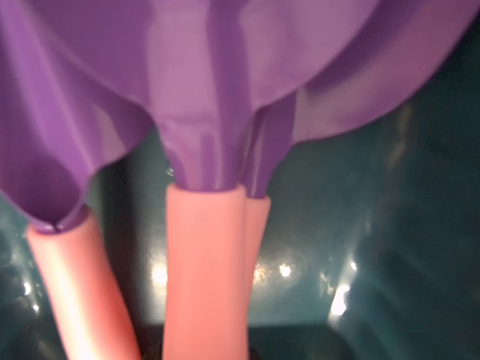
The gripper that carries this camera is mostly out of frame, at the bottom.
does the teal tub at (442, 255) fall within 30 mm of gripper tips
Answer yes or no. no
